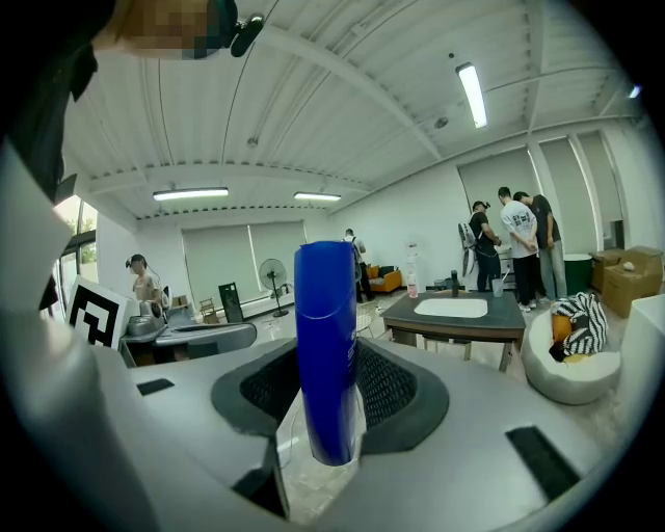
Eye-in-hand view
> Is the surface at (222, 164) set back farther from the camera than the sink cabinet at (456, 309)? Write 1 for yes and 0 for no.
1
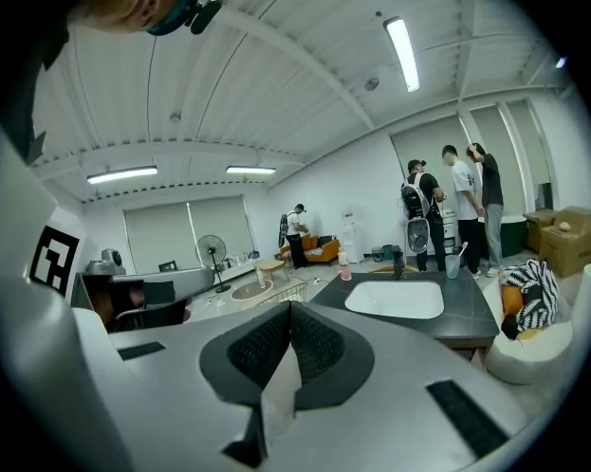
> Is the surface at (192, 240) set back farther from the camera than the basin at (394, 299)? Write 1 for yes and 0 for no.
1
